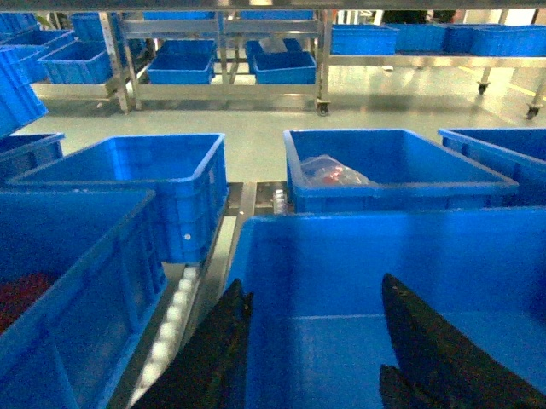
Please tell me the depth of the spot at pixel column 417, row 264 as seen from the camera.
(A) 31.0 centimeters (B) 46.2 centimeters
(B)
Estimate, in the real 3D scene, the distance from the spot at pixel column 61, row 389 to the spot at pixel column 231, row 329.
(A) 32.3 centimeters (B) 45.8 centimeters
(A)
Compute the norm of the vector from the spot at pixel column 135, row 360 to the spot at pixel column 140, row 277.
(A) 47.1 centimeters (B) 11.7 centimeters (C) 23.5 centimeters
(B)
